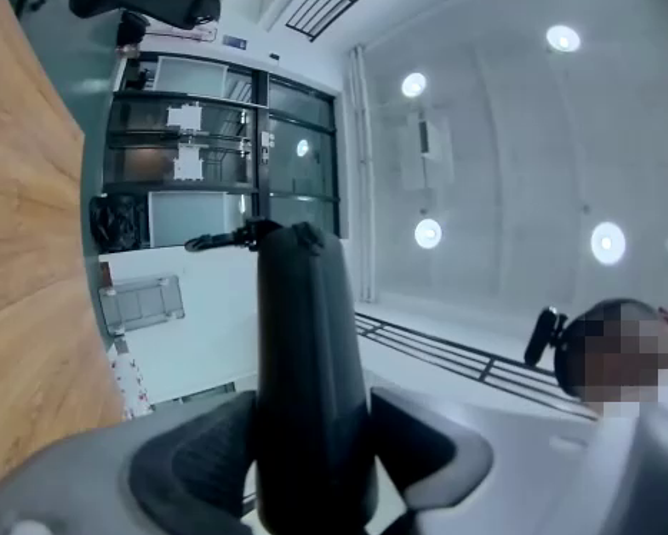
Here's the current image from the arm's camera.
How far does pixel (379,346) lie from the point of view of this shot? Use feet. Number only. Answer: 7
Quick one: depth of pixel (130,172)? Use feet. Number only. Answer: 7
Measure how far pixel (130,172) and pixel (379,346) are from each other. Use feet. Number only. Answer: 13
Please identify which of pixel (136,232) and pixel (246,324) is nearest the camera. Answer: pixel (136,232)
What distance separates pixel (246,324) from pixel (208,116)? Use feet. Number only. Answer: 11
